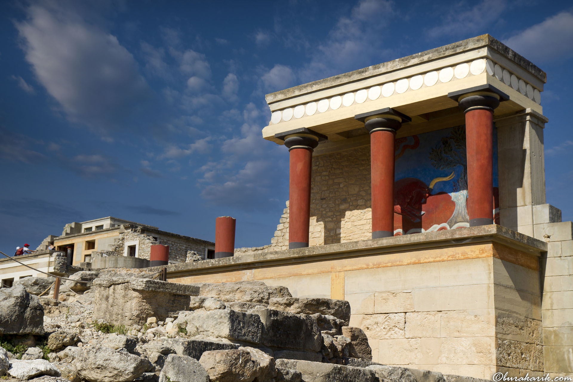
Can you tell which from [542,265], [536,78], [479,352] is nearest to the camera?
[479,352]

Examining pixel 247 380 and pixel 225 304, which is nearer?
pixel 247 380

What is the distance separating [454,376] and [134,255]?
29340 mm

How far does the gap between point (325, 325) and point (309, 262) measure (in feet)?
14.1

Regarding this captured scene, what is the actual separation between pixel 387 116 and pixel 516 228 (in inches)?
139

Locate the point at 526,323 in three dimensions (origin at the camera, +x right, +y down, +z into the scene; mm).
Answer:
(4084, 2249, 10648)

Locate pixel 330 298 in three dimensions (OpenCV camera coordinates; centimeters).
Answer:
(79, 193, 1124)

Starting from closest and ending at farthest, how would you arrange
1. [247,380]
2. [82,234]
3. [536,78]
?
[247,380]
[536,78]
[82,234]

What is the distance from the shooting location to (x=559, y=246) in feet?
37.5

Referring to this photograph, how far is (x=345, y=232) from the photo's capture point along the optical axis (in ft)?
51.7

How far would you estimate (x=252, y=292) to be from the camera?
8.63m

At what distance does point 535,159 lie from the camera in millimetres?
12969

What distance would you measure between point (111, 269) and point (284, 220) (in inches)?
233

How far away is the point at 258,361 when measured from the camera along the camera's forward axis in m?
5.30

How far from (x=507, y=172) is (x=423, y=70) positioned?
109 inches

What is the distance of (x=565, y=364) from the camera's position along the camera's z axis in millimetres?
10750

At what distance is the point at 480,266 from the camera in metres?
10.1

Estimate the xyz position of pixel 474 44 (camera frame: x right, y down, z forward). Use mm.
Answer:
(3767, -2925, 12516)

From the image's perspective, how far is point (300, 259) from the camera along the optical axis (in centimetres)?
1232

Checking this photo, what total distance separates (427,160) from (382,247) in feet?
13.6

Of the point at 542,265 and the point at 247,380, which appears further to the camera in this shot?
the point at 542,265

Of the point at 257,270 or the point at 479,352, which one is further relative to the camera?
the point at 257,270

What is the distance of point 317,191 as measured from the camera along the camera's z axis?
16.6 metres
